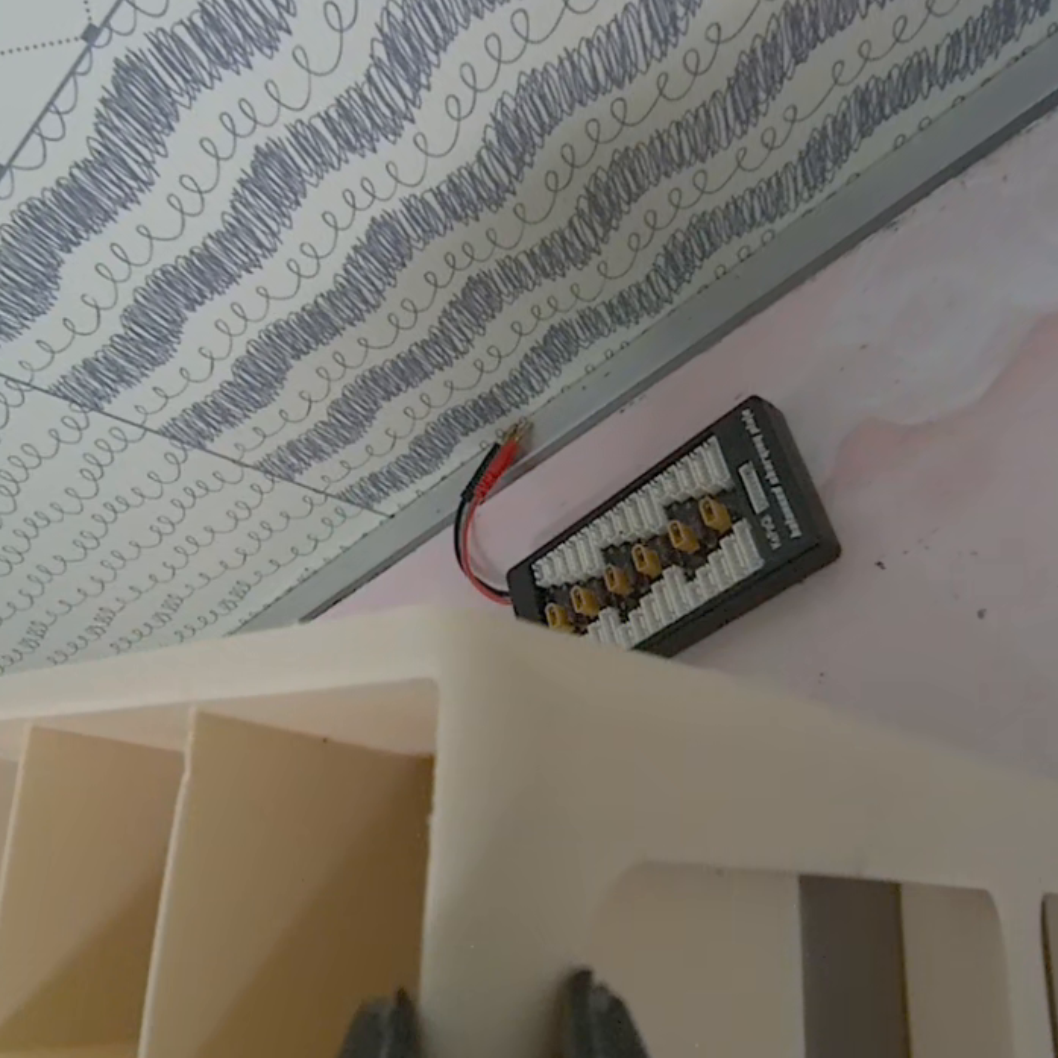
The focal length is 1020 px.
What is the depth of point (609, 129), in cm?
39.3
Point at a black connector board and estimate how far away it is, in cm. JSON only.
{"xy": [717, 529], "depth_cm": 40.2}
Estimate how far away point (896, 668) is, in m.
0.354
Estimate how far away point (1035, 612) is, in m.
0.327
